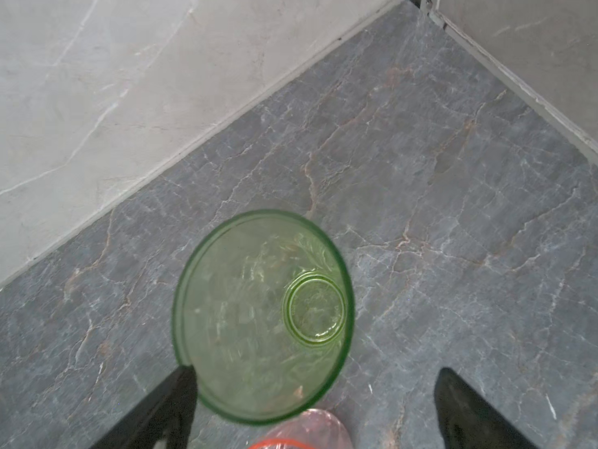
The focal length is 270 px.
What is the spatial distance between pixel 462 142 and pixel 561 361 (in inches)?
7.26

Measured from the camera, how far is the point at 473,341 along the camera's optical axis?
0.694ft

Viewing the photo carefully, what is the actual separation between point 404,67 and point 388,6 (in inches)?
3.44

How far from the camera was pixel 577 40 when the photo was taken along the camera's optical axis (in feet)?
0.77

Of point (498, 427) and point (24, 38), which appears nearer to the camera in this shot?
point (498, 427)

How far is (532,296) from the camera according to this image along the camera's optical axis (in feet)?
0.68

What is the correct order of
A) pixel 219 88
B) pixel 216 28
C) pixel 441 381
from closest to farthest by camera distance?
pixel 441 381, pixel 216 28, pixel 219 88

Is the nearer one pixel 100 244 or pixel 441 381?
pixel 441 381

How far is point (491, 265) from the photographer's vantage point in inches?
8.73

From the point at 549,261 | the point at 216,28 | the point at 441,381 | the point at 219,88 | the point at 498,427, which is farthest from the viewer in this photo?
the point at 219,88

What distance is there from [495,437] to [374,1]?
400 mm

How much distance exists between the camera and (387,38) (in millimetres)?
308

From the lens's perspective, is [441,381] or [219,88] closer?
[441,381]

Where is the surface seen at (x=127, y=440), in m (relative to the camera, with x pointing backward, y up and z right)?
(-0.065, -0.046, -0.039)

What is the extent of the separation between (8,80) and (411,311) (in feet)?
1.20

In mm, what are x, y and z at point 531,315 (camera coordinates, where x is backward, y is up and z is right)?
(-206, -67, 184)

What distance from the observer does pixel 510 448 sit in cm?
6.3

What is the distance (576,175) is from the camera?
0.729 ft

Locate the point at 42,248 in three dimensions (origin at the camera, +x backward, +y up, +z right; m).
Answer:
(-0.348, -0.027, -0.306)

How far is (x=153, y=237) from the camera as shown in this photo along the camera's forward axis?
0.32 m

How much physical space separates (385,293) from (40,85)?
1.092ft

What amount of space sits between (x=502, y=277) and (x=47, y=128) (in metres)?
0.42

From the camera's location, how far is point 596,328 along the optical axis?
19.3cm
